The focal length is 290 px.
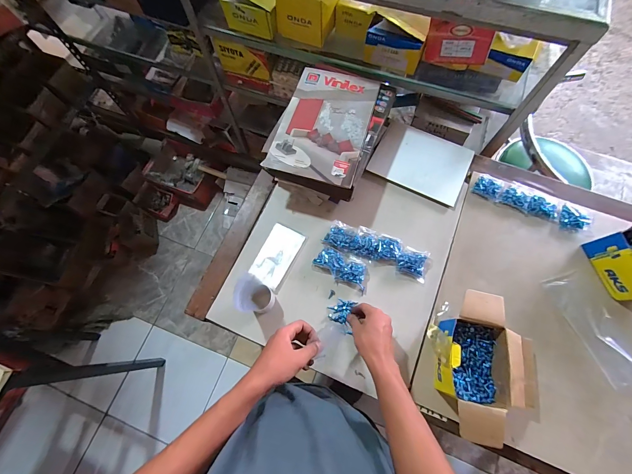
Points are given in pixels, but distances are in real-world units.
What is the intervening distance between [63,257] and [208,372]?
0.92 meters

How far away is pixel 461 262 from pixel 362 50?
2.181ft

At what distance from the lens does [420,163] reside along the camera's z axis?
2.656ft

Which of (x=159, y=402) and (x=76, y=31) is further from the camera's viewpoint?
(x=76, y=31)

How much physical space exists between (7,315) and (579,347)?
2020 mm

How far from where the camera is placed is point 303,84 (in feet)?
2.55

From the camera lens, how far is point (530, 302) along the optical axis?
0.66m

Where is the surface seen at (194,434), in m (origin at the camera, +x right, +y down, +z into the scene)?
(-0.156, 0.255, 0.375)

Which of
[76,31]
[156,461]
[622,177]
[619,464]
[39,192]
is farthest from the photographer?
[622,177]

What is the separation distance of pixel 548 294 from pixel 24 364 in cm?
169.2

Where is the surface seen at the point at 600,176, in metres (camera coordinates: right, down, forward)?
(1.582, -0.334, 1.620)

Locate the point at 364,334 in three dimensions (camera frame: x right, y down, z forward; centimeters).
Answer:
(9.1, 18.2, 54.2)

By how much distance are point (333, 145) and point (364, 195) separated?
0.519 feet

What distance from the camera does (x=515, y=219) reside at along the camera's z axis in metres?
0.73

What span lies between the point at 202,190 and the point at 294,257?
1.02m

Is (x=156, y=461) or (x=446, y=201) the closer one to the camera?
(x=156, y=461)

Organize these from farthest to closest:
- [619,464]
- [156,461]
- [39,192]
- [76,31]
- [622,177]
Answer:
1. [622,177]
2. [76,31]
3. [39,192]
4. [619,464]
5. [156,461]

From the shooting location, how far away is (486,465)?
1.20 metres

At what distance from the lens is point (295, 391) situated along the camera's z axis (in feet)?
1.65

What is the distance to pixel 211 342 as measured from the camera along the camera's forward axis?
1.35 m

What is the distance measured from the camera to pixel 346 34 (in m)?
0.86

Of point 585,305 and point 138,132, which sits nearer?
point 585,305

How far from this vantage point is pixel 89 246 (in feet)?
4.74
